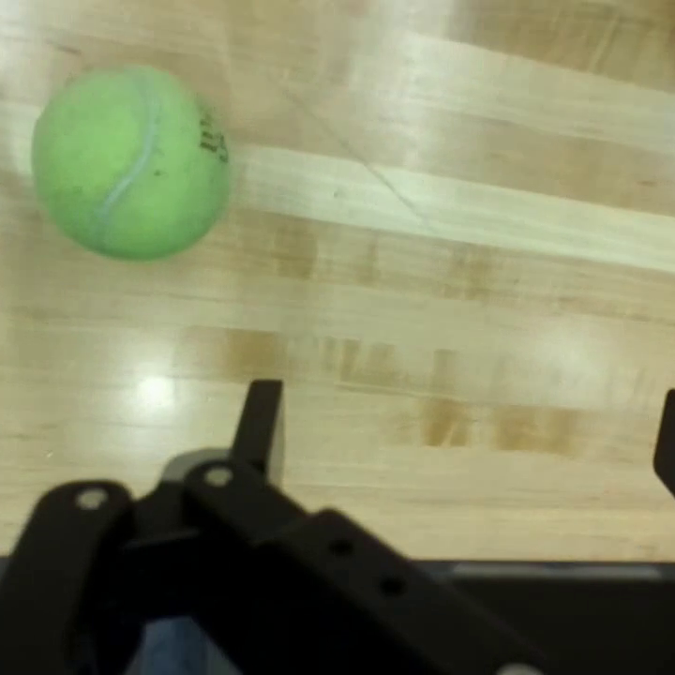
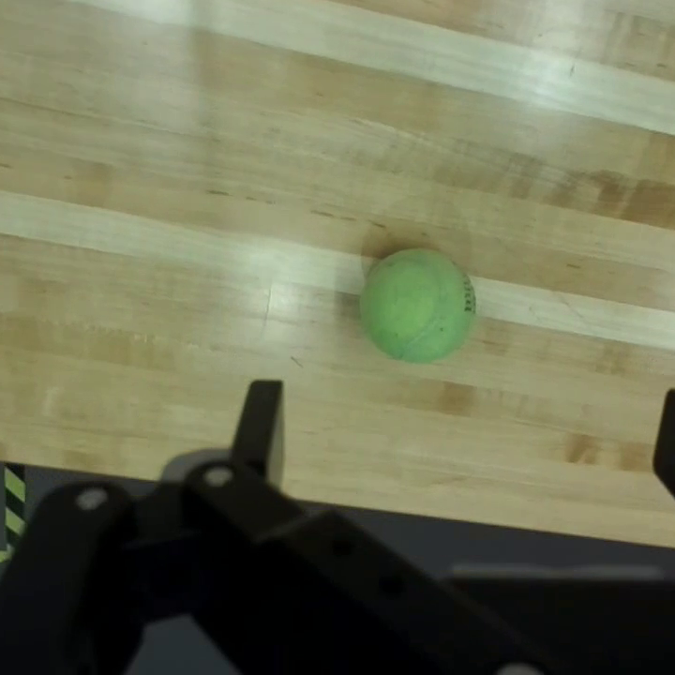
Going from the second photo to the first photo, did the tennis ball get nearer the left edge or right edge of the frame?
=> left edge
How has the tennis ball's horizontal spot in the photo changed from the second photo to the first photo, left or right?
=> left
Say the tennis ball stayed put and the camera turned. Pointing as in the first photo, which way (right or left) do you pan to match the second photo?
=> left
